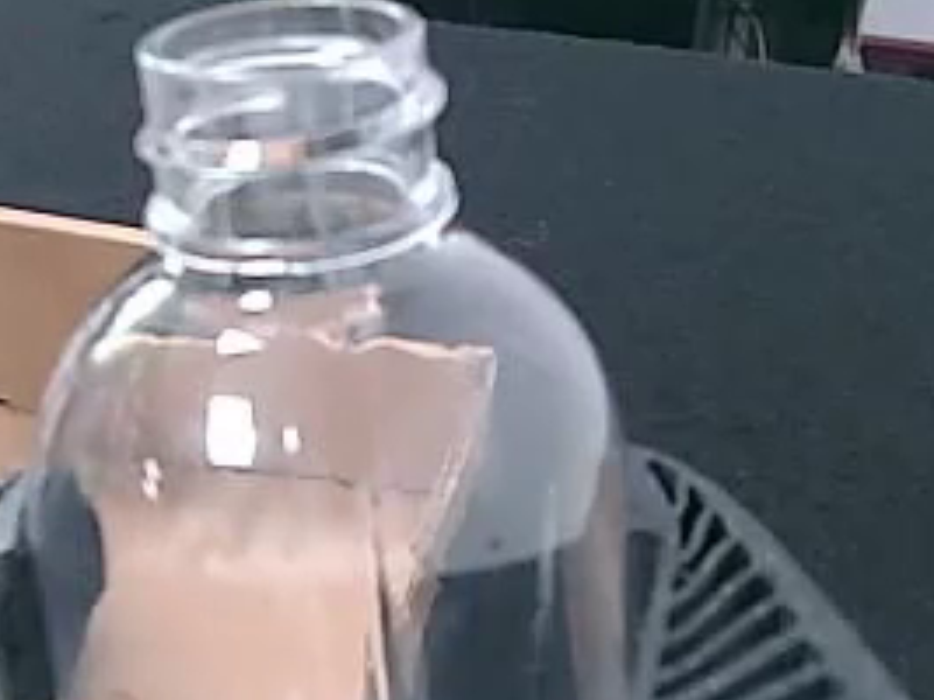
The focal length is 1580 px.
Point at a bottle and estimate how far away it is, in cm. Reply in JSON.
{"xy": [334, 425], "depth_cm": 10.9}
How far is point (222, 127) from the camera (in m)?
0.11
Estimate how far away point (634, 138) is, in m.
0.44
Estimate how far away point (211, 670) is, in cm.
11.0
